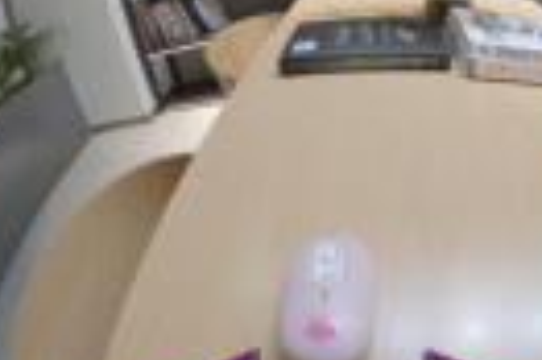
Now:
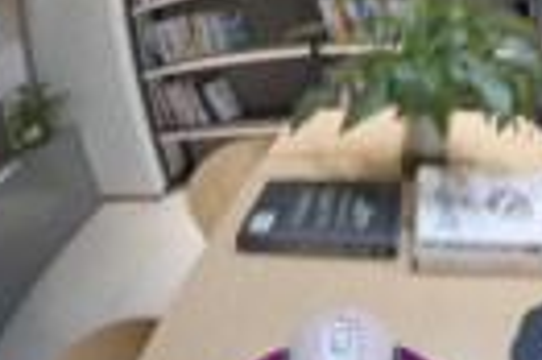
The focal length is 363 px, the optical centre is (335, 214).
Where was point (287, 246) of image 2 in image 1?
[336, 62]
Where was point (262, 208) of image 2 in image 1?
[301, 39]
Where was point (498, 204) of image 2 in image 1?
[532, 32]
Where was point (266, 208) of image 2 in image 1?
[305, 38]
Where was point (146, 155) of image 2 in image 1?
[135, 75]
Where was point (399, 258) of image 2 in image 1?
[452, 69]
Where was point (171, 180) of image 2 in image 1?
[161, 98]
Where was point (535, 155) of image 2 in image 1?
out of view
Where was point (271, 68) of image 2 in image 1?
out of view
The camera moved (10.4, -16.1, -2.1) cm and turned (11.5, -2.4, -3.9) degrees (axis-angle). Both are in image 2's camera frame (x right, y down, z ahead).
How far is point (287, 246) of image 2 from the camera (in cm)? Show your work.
In image 1: (336, 62)
Lens distortion: too large to triangulate
Depth by eye ≈ 53.1 cm
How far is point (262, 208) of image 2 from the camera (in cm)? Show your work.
In image 1: (301, 39)
Lens distortion: too large to triangulate
Depth by eye ≈ 59.9 cm
